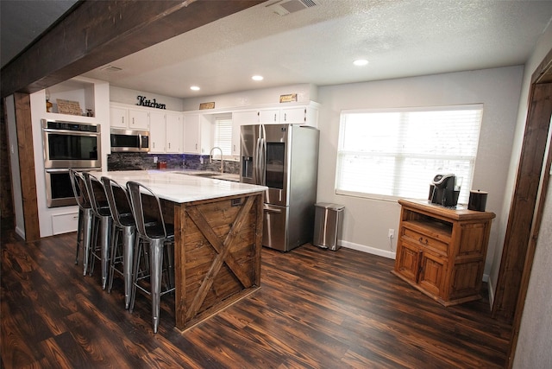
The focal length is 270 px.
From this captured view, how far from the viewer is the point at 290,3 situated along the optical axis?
1.86 m

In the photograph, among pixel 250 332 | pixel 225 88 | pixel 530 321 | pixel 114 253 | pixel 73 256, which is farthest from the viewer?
pixel 225 88

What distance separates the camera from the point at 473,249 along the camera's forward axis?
8.91 feet

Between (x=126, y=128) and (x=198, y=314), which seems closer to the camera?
(x=198, y=314)

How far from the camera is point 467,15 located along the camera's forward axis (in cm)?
197

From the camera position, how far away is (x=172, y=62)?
11.0 feet

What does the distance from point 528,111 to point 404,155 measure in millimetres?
1471

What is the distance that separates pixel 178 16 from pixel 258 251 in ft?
7.01

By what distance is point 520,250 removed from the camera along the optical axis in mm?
2309

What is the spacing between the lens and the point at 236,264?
2.60 m

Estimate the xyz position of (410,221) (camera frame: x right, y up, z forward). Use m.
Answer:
(1.62, -0.45, 3.21)

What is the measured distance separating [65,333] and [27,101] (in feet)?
10.9

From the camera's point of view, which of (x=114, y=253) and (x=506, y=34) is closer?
(x=506, y=34)

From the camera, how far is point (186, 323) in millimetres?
2186

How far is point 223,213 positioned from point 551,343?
6.90ft

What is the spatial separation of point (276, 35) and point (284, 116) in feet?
6.11

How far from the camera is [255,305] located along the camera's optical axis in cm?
252

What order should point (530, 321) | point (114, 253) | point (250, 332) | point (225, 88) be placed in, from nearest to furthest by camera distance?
point (530, 321) → point (250, 332) → point (114, 253) → point (225, 88)

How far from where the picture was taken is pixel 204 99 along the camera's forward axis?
5594 mm

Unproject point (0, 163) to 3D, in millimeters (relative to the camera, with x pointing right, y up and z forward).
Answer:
(-4890, 367, 4754)

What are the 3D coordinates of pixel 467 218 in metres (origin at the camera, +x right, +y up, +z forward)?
(1.84, -0.32, 2.58)

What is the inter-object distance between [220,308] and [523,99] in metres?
3.61

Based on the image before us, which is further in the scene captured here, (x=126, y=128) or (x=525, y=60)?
(x=126, y=128)
